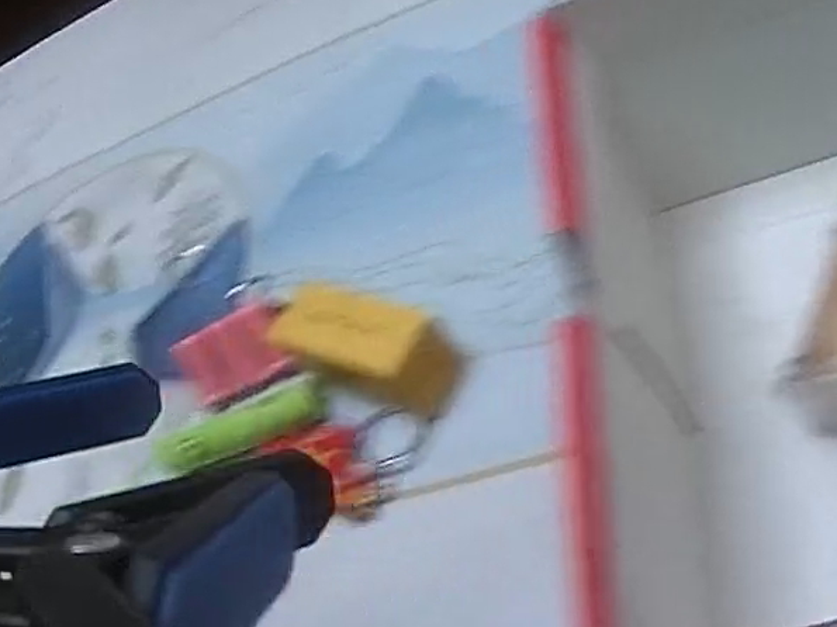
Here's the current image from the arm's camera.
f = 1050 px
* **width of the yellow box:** 36 mm
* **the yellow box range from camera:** 384 mm
